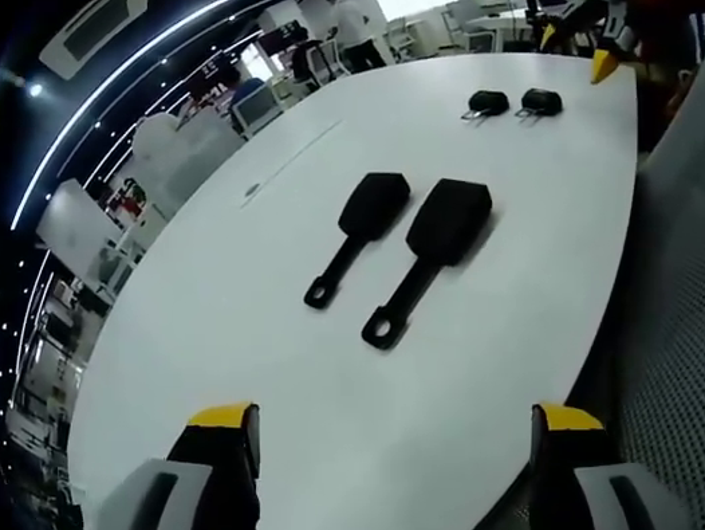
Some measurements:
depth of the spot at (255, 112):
212 cm
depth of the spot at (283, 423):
20 cm
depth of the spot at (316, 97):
86 cm
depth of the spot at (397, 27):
319 cm
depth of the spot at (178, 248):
57 cm
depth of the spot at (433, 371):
17 cm
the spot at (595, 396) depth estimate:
10 cm
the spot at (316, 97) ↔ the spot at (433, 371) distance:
96 cm
